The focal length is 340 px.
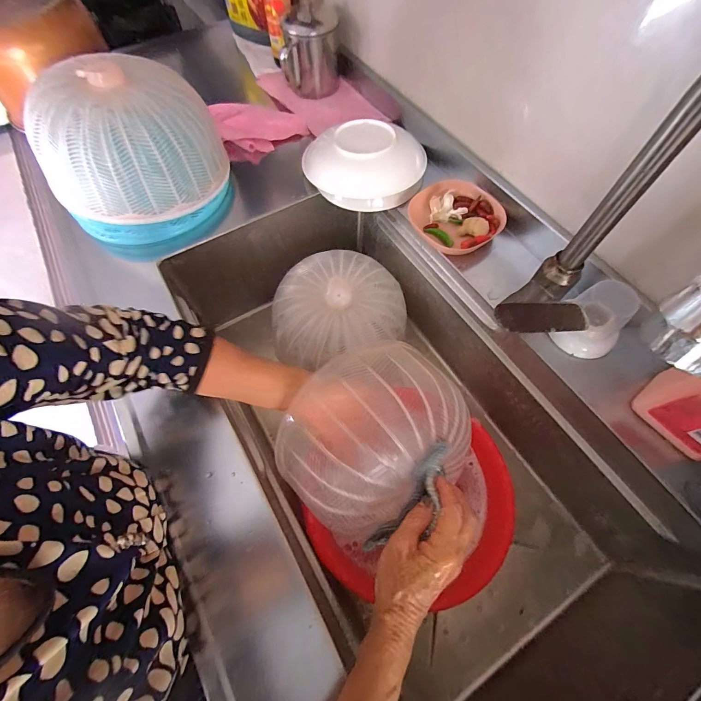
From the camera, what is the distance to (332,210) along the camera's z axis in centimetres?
57.8

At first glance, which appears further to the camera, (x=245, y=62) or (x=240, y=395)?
(x=245, y=62)

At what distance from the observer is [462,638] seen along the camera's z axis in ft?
1.52

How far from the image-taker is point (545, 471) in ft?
1.74

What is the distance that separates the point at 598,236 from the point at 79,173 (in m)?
0.61

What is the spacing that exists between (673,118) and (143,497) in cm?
51.3

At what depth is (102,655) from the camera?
207 millimetres

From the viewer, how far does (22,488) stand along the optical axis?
216 millimetres

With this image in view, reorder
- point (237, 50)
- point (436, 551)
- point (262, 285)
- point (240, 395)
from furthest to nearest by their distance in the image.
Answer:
point (237, 50) > point (262, 285) > point (240, 395) > point (436, 551)

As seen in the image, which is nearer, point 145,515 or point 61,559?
point 61,559

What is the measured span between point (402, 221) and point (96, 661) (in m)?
0.57

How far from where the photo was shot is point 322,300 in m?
0.52

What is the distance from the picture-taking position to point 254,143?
0.60 meters

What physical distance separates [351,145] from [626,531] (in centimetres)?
67.8

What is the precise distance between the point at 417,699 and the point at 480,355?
45.8cm

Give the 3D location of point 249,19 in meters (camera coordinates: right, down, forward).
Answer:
(-0.222, -0.725, 0.746)

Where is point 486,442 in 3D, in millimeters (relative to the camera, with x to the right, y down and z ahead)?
(196, 132, 492)

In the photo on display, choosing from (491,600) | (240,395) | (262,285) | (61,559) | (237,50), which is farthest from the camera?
(237,50)

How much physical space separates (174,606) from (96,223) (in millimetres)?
490

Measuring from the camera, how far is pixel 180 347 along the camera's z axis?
0.34m

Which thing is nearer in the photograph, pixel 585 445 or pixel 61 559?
pixel 61 559

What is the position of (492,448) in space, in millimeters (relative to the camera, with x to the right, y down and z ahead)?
(203, 139, 486)

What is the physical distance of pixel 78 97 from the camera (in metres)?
0.42
